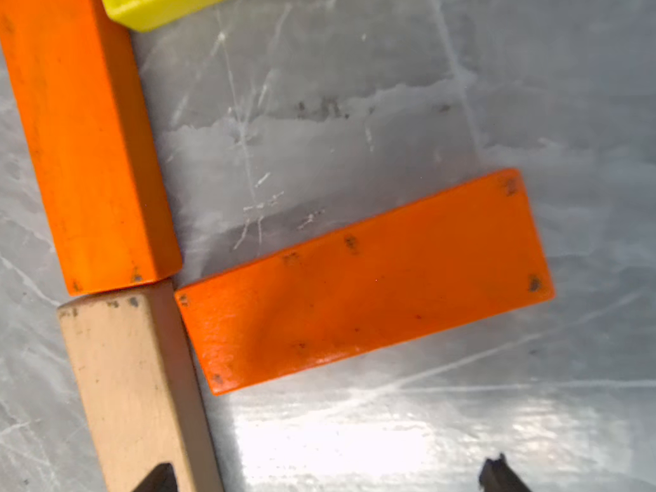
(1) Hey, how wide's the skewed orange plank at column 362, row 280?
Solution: 29mm.
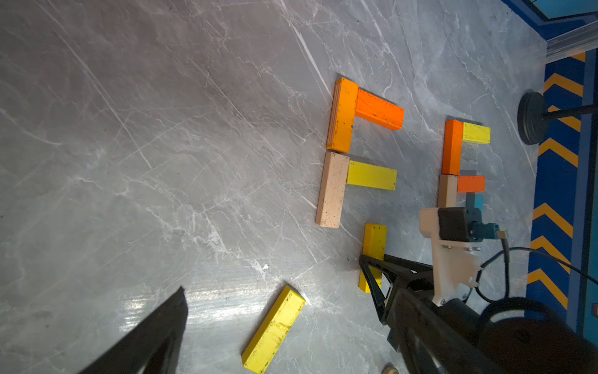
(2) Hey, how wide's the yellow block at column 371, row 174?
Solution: 30mm.
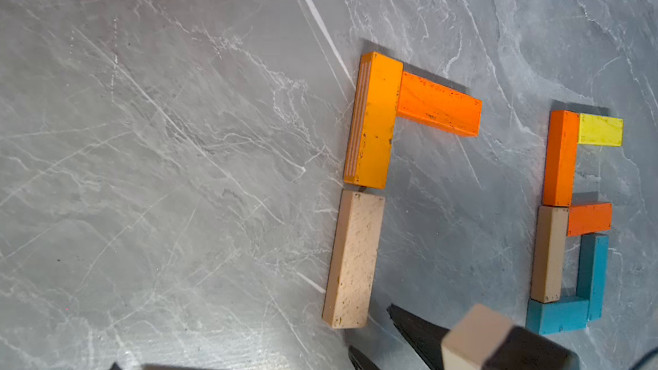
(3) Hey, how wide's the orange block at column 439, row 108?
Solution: 32mm.
